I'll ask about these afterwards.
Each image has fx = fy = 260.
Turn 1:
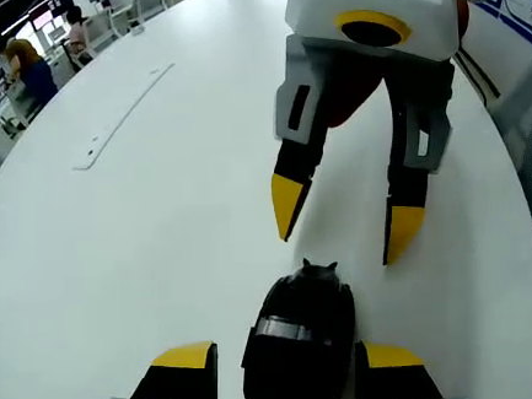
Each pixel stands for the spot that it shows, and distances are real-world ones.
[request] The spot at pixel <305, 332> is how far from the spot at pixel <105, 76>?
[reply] Roughly 30.8 inches
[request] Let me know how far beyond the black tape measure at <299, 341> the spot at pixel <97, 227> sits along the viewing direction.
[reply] Roughly 6.4 inches
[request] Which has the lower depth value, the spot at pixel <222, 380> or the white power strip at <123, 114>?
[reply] The spot at pixel <222, 380>
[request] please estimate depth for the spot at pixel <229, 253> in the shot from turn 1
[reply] Roughly 8.4 inches
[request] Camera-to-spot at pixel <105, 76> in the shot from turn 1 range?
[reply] Roughly 22.6 inches
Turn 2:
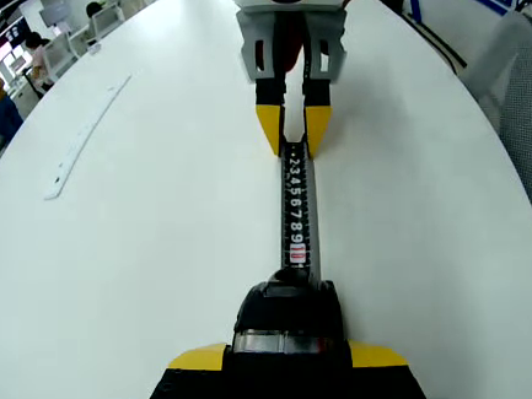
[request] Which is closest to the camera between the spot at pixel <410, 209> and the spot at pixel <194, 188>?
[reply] The spot at pixel <410, 209>
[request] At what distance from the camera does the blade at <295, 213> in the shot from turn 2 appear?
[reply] Roughly 7.7 inches
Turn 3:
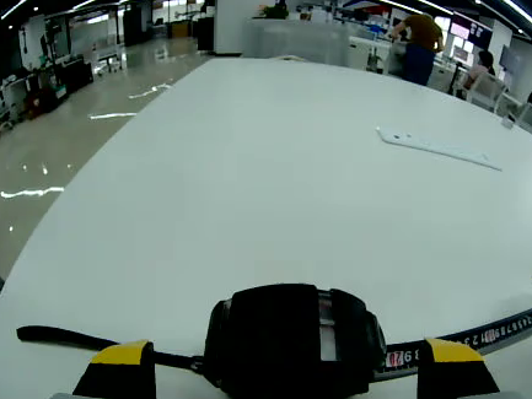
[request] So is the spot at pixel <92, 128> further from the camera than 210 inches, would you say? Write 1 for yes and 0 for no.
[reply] 0
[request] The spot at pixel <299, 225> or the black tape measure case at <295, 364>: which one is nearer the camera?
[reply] The black tape measure case at <295, 364>
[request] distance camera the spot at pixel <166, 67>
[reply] Roughly 157.5 inches
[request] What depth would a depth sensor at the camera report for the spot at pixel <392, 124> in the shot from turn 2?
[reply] Roughly 9.4 inches
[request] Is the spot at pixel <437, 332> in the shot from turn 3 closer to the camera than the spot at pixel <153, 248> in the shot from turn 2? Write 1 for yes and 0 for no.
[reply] 1
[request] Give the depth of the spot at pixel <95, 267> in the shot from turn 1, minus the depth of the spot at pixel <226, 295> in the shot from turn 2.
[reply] 2.0 inches
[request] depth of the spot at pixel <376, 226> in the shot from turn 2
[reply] Roughly 7.2 inches
